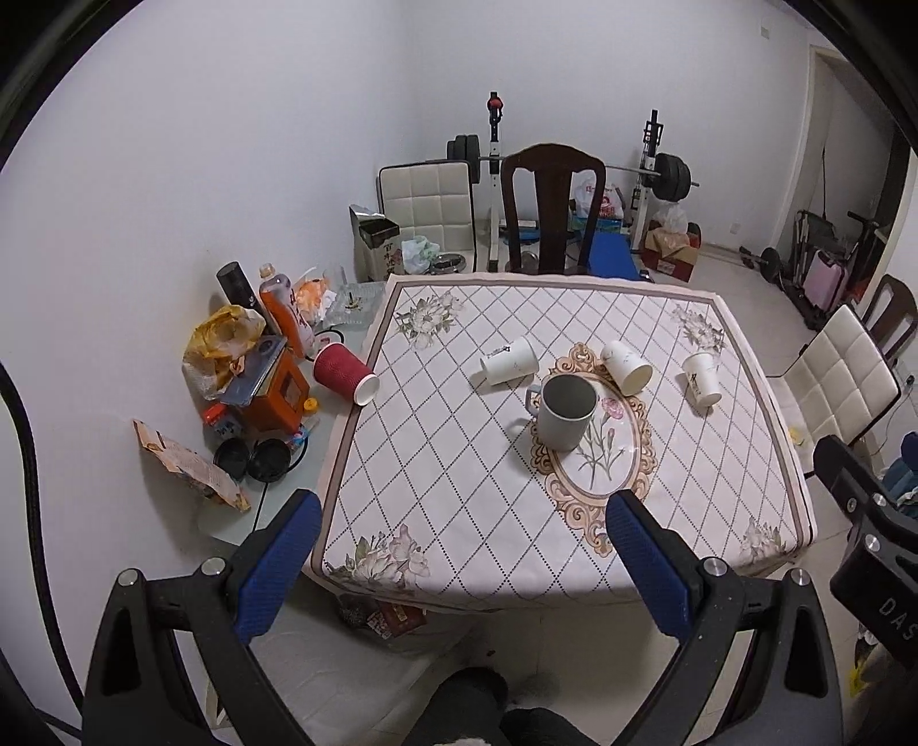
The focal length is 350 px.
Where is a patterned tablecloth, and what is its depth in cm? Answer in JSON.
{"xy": [459, 459], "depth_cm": 54.6}
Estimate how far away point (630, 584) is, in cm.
39.7
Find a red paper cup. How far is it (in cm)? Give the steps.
Location: (345, 376)
Edges: (335, 392), (357, 357)
Apparent size = √((357 − 335)² + (392 − 357)²) = 41 px
True size ≈ 7.4 cm
Distance from the camera = focal length × true size ÷ apparent size = 350 × 7.4 ÷ 41 = 63.2 cm
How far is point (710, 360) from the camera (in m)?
0.55
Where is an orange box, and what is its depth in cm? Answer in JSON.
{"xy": [279, 393], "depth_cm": 54.7}
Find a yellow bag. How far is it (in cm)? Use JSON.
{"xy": [224, 339], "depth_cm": 53.9}
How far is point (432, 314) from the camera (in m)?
0.77
